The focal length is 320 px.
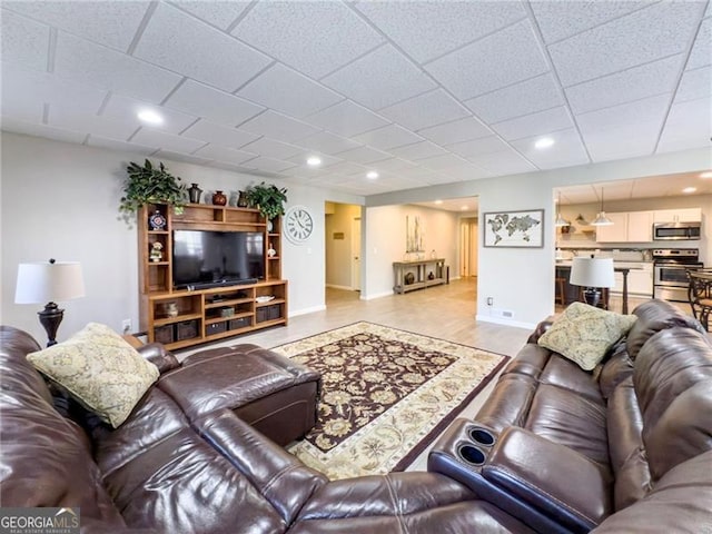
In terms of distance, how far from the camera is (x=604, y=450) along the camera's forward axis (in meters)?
1.36

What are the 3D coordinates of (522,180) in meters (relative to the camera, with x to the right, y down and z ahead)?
(2.49, -1.29, 4.77)

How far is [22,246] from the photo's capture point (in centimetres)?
312

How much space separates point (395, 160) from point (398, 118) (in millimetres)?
1350

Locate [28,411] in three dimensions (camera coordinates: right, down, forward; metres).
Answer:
(-1.06, 0.46, 1.03)

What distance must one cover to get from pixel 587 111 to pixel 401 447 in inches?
114

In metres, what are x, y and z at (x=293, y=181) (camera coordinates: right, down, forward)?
(-1.06, -1.43, 5.36)

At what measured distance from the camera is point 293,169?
450 centimetres

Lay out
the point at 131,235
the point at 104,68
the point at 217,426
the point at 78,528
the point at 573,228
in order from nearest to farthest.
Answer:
the point at 78,528 → the point at 217,426 → the point at 104,68 → the point at 131,235 → the point at 573,228

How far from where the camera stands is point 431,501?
0.99m

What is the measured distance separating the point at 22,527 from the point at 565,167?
214 inches

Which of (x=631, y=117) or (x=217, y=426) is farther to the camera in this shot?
(x=631, y=117)

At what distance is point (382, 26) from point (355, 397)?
2.53 m

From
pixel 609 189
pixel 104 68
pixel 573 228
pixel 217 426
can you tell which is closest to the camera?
pixel 217 426

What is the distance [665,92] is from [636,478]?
2.58 meters

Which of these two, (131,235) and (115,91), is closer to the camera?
(115,91)

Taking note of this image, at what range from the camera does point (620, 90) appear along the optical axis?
2.17 m

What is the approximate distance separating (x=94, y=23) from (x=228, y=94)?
2.68ft

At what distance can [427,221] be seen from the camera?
9.38 metres

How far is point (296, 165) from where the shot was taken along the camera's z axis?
4250 millimetres

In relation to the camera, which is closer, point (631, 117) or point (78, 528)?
point (78, 528)

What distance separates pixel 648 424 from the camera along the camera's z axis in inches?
46.3

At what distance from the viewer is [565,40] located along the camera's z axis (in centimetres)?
165
